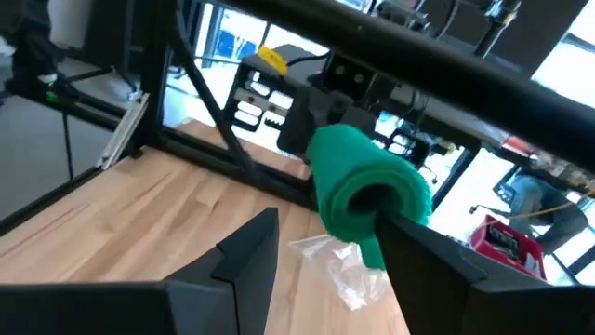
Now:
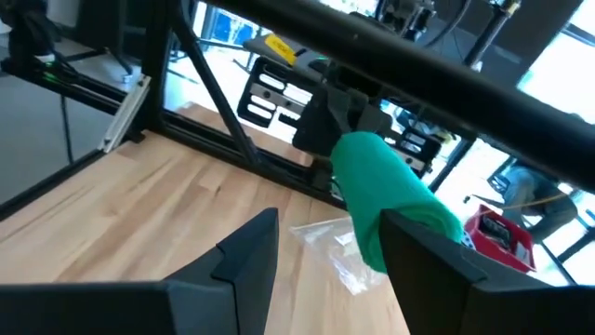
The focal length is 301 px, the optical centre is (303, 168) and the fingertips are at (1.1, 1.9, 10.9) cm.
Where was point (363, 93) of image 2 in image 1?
[348, 96]
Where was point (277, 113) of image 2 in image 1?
[263, 118]
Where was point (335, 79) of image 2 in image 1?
[320, 83]
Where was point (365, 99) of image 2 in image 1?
[350, 101]
